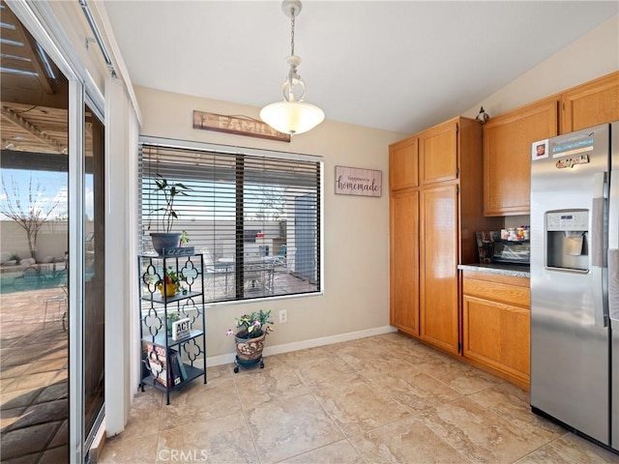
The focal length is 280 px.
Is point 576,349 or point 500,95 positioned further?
point 500,95

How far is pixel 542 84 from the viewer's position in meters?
2.58

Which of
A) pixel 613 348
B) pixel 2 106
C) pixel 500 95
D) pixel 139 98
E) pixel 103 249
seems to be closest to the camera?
pixel 2 106

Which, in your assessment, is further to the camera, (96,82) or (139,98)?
(139,98)

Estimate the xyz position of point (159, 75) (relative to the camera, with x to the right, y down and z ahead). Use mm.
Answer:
(-1234, -1282, 2305)

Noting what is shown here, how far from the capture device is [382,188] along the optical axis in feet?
11.2

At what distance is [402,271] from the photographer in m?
3.28

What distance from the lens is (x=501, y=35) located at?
2.27 meters

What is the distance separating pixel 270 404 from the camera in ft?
6.64

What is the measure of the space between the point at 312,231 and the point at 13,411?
2472 millimetres

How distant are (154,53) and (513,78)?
3.23 m

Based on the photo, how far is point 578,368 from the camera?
1.66 m

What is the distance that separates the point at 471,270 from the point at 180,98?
3020mm

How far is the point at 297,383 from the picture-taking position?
231 centimetres

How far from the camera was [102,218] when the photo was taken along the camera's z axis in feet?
6.13

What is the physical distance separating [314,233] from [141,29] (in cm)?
221

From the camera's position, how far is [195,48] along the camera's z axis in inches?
83.6

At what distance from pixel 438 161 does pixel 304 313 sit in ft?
6.83

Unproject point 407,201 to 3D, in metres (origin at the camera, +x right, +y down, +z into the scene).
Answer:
(1.12, -0.35, 3.21)

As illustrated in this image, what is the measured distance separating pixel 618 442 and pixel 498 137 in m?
2.29

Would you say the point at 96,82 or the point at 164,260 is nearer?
the point at 96,82

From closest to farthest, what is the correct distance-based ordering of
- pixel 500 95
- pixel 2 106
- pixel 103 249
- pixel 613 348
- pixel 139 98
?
pixel 2 106 < pixel 613 348 < pixel 103 249 < pixel 139 98 < pixel 500 95

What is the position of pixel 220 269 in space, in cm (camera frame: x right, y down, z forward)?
(-86, 36, 270)
